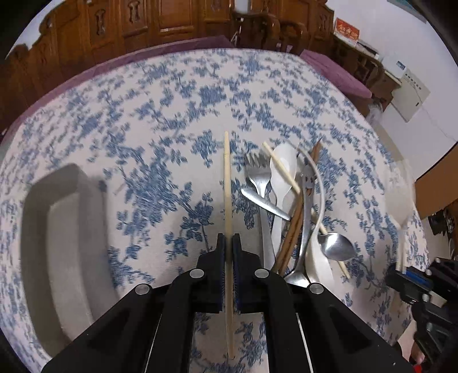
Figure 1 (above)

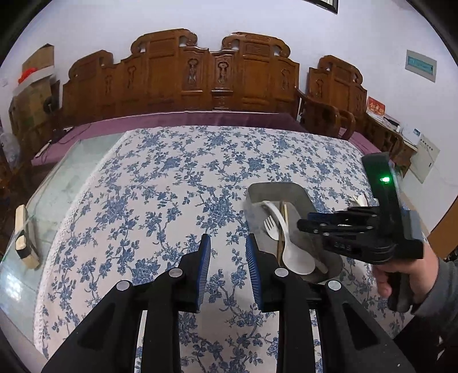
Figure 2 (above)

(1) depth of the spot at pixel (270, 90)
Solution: 114.6 cm
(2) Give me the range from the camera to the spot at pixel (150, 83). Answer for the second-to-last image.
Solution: 28.6 cm
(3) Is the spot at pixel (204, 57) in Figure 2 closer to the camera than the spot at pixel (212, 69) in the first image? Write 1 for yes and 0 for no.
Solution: 0
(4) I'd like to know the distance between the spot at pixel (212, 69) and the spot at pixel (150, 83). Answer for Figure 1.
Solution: 14.0 cm
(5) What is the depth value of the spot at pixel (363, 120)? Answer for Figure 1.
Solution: 30.9 cm
